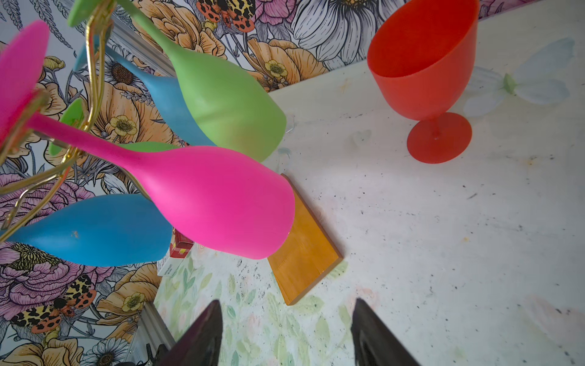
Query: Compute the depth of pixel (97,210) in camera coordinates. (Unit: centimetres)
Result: 22.4 centimetres.
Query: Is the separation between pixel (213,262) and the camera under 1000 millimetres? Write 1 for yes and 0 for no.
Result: 1
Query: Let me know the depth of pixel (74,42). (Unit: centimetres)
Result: 53.8 centimetres.
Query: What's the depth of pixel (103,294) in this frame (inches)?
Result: 24.1 inches.
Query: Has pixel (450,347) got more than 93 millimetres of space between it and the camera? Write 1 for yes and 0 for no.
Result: 1
